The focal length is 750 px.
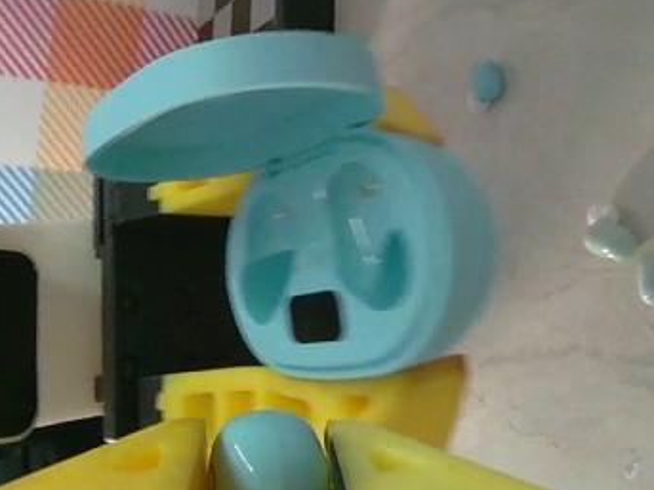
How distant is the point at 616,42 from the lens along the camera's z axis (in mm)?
337

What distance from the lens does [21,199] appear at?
722 mm

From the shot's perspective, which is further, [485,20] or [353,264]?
[485,20]

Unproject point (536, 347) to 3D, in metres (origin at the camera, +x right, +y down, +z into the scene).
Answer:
(0.099, 0.048, 0.373)

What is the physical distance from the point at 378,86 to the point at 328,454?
0.052m

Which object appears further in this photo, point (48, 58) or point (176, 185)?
point (48, 58)

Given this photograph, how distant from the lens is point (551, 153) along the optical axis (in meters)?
0.367

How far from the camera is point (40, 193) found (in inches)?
28.72

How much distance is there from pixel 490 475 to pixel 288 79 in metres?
0.054

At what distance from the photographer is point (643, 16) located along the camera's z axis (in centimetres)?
32.6

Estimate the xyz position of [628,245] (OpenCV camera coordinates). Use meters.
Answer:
(0.123, -0.001, 0.322)

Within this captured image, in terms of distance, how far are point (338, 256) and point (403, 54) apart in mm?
372

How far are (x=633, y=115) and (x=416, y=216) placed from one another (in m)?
0.253

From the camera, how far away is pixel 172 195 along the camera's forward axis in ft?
0.543

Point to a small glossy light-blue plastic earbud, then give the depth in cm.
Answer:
[269, 489], 8.3 cm

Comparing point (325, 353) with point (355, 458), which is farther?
point (325, 353)

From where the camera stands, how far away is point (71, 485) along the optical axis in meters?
0.073

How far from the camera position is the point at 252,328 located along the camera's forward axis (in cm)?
14.5
